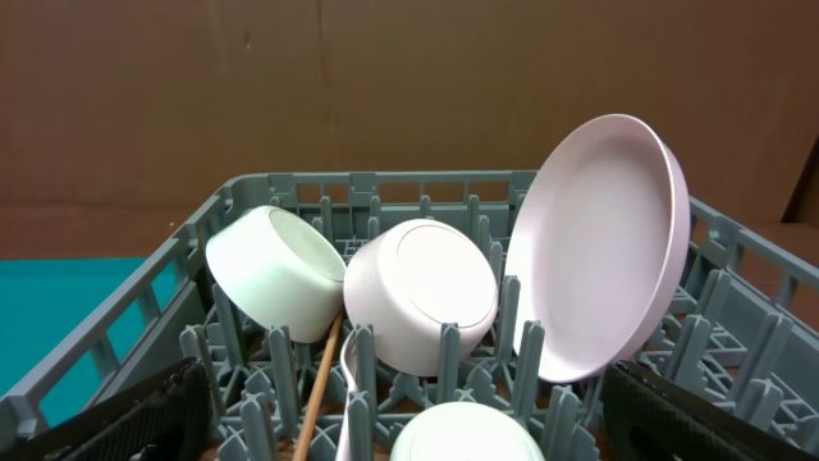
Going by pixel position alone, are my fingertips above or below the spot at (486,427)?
above

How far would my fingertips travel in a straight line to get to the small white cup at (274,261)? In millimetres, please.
roughly 211 millimetres

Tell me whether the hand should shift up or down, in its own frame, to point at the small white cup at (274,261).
down

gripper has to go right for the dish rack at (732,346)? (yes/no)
yes

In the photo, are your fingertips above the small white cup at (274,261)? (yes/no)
no

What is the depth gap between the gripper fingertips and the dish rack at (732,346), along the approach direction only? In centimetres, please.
roughly 19.9 centimetres

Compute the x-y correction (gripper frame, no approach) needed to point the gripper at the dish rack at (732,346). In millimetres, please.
269 millimetres to the right, 159 millimetres down

